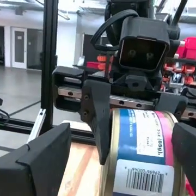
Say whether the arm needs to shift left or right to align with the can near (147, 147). Right
